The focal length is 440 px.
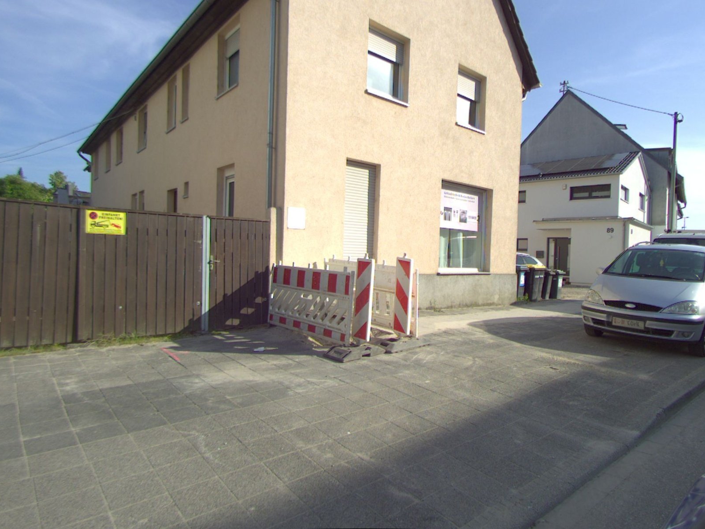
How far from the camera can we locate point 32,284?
5400 millimetres

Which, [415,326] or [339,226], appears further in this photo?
[339,226]

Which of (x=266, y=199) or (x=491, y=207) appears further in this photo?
(x=491, y=207)

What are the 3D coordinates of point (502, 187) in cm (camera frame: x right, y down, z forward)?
(396, -196, 1144)

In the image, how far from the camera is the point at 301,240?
770cm

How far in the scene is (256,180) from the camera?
8.27m

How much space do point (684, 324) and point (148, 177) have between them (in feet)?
47.0

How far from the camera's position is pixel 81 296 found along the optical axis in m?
5.69

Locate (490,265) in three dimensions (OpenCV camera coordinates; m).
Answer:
(3.62, 0.01, 11.34)

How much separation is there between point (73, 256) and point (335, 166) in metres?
4.36

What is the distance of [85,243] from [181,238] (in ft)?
3.98

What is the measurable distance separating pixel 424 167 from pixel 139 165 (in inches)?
420

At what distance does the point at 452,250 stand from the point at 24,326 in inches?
337

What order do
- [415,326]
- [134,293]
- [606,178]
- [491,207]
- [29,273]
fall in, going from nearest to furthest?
[29,273] → [134,293] → [415,326] → [491,207] → [606,178]

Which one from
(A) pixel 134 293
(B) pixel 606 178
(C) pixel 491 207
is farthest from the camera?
(B) pixel 606 178

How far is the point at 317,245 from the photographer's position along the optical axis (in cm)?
792

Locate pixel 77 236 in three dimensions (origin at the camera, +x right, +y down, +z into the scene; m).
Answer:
(-3.50, -0.35, 5.68)

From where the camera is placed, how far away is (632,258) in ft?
28.3

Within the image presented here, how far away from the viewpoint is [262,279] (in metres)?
7.42

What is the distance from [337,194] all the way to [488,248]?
5082 mm

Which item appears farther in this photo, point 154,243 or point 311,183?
point 311,183

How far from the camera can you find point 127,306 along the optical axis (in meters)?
6.05

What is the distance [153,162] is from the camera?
1383 cm
